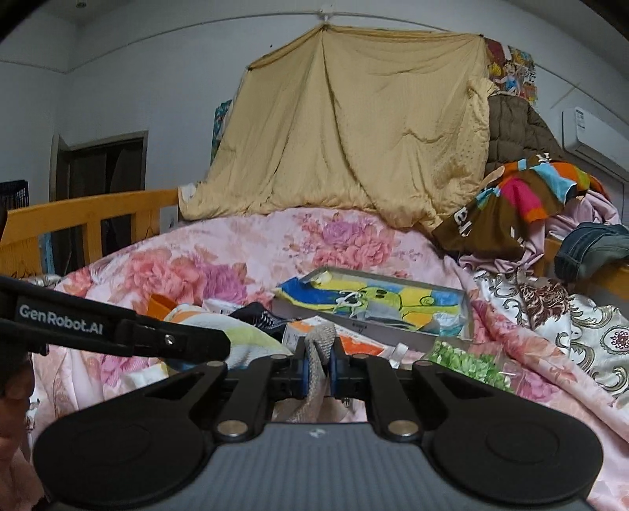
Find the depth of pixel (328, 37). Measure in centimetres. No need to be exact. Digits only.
117

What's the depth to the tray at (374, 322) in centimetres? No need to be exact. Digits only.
45

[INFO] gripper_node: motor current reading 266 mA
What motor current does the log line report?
The log line reports a motor current of 266 mA.

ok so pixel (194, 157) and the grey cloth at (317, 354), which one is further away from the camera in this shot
pixel (194, 157)

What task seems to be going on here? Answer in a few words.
Sorting items on a bed

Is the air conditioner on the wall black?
No, the air conditioner is white.

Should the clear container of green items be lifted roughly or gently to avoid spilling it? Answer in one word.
Gently

